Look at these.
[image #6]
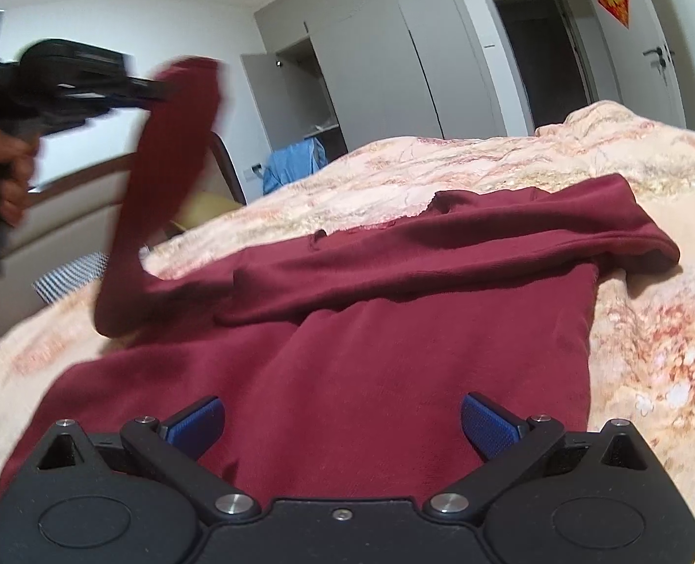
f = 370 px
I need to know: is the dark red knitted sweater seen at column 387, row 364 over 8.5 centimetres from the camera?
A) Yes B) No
A
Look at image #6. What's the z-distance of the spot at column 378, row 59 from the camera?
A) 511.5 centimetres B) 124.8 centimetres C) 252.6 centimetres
C
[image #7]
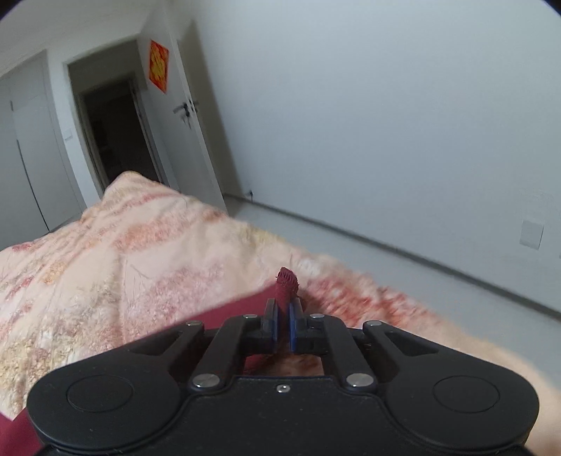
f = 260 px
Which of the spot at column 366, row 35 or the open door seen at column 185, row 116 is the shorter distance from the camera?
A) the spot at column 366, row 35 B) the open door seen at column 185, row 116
A
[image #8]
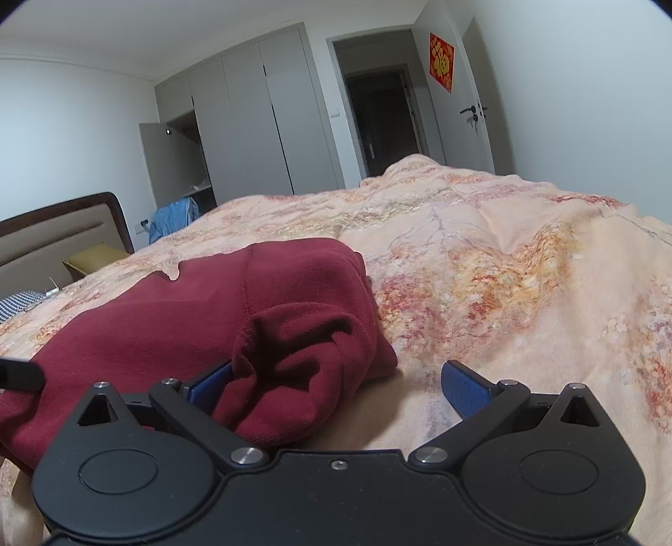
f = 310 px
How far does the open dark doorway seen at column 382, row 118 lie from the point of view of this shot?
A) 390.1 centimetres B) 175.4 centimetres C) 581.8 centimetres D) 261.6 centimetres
A
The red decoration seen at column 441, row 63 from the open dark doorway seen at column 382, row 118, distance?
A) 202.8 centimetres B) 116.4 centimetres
A
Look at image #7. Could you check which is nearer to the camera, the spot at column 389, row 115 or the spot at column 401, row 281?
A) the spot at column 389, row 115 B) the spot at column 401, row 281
A
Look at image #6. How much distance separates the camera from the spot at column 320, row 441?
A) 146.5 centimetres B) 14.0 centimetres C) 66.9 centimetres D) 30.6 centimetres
B
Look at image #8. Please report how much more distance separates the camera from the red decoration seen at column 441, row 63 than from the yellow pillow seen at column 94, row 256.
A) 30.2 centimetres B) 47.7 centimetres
B
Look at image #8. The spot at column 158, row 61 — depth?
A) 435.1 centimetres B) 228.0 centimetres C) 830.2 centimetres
B
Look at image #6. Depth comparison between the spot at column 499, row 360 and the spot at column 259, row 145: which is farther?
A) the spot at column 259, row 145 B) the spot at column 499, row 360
A
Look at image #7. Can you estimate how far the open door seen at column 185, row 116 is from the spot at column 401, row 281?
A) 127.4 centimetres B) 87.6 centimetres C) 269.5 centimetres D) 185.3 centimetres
D
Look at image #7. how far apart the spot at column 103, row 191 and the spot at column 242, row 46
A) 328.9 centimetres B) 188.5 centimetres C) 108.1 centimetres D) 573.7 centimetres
B
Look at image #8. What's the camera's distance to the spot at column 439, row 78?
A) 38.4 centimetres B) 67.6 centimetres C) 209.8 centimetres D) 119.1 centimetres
C
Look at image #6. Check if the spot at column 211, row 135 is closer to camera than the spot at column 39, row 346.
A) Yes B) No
A
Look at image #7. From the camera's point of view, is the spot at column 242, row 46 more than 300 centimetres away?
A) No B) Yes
A
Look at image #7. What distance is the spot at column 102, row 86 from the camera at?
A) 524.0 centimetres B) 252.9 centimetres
B
